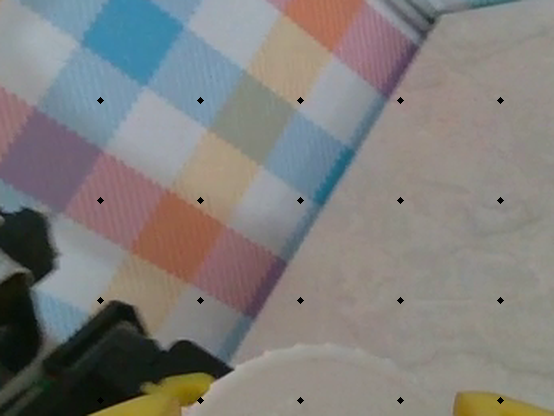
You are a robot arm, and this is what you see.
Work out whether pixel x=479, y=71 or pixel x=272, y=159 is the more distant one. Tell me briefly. Looks like pixel x=272, y=159.
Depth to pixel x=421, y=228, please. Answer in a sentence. Its depth is about 602 mm.
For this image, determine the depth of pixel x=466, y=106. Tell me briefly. Roughly 650 mm from the viewpoint.
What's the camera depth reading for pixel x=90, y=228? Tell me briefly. Estimated at 753 mm.
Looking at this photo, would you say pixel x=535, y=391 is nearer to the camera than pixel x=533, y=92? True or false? True.
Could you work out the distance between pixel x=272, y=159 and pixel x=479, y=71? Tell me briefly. Roughly 287 mm.
